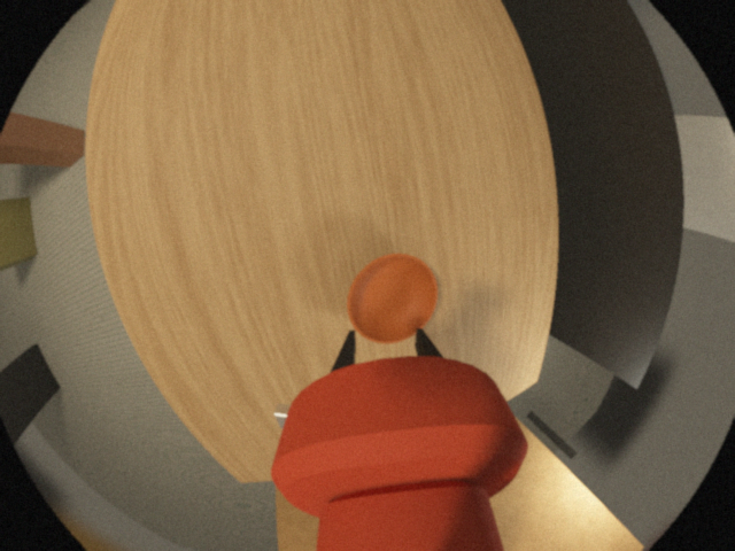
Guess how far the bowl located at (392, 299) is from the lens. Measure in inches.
10.6
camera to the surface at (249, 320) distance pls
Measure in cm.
24.1
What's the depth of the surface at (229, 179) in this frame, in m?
0.200
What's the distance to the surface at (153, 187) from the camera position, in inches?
6.9
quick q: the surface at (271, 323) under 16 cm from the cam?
No
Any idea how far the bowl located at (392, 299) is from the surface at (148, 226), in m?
0.288
